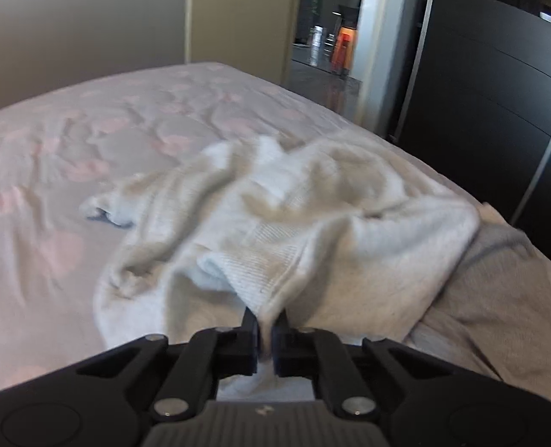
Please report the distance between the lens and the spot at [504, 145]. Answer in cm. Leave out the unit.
113.4

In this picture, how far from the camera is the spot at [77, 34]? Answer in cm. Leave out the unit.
122.3

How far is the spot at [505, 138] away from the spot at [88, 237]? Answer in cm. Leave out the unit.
153.5

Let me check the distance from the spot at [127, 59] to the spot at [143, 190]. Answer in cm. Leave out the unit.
156.6

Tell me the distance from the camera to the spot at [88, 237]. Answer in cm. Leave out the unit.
33.9

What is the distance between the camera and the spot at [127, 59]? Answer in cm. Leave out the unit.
147.9

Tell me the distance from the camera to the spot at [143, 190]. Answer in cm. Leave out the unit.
36.7

